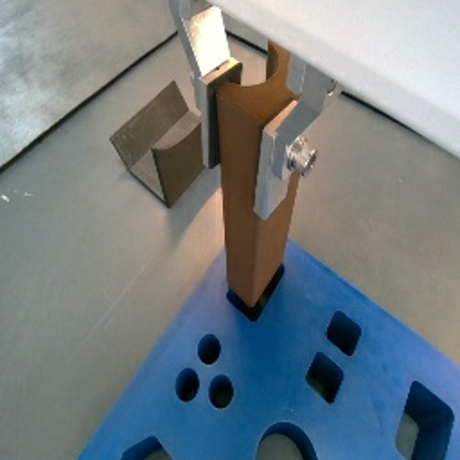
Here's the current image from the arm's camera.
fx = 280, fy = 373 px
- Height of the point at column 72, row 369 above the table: 0.0 centimeters
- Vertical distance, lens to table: 27.5 centimeters
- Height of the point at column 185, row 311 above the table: 4.9 centimeters
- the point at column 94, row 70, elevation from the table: 2.1 centimeters
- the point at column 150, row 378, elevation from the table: 5.0 centimeters
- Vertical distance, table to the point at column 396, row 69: 23.6 centimeters
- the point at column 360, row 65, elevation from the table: 23.4 centimeters
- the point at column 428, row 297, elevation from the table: 0.0 centimeters
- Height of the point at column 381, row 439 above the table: 5.0 centimeters
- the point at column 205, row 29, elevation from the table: 21.4 centimeters
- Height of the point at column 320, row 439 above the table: 5.0 centimeters
